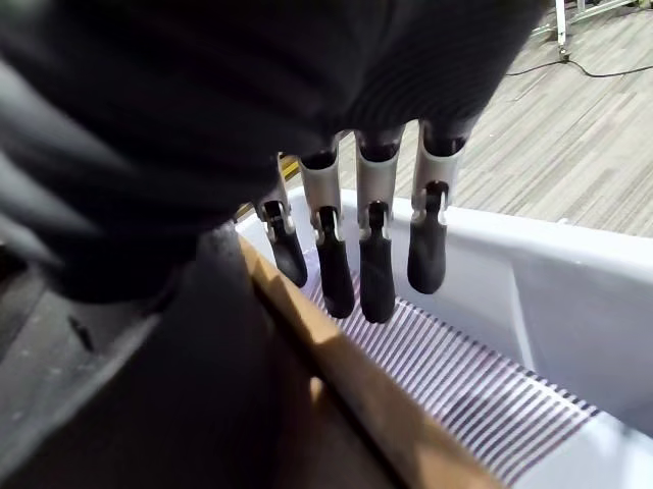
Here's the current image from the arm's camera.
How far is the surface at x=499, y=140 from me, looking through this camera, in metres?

About 1.080 m.

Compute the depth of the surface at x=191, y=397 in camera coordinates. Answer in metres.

About 0.062 m.

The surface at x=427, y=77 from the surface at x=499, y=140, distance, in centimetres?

About 123.0 cm.

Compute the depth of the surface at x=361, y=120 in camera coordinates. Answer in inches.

About 3.3 in.

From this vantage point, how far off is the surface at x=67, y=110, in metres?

About 0.047 m.

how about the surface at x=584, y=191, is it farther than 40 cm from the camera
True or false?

True.

